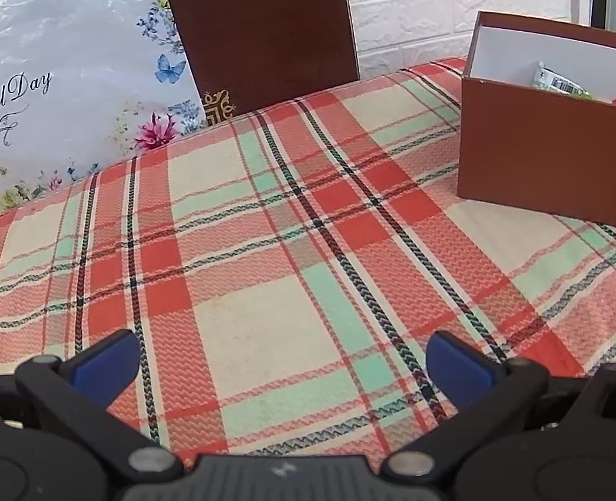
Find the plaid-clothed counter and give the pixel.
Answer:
(271, 264)

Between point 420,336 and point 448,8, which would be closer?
point 420,336

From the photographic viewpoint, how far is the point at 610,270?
24.3cm

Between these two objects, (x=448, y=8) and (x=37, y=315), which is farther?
(x=448, y=8)

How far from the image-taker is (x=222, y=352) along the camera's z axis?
256mm

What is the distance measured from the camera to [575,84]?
13.14 inches

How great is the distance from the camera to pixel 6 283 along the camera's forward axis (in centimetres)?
32.7

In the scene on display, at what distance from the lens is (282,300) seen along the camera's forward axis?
280 mm

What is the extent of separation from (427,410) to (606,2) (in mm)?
835

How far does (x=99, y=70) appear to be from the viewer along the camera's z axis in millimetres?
399

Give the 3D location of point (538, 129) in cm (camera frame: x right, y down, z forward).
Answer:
(15.4, -7.7, 25.4)

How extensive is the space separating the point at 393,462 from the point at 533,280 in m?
0.236

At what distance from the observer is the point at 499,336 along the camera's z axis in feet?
0.768

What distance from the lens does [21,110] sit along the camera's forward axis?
0.386 metres

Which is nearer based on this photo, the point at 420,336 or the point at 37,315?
the point at 420,336

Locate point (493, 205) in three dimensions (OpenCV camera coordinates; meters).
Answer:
(0.142, -0.033, 0.313)

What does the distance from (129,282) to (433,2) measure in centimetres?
51.0

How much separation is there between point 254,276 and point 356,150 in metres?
0.161
